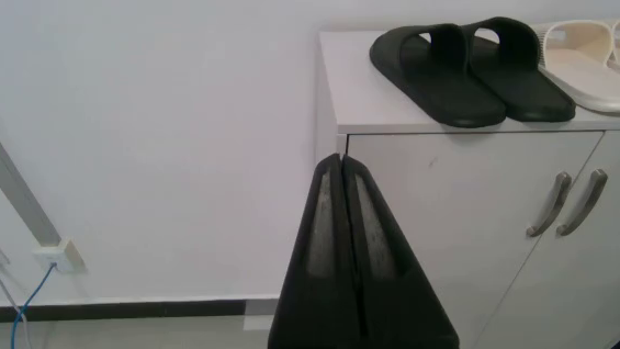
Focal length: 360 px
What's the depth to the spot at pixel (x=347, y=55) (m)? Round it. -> The depth is 0.39 m.
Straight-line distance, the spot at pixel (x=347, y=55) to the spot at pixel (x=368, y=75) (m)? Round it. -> Just about 0.06 m.
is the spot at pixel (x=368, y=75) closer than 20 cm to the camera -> No.
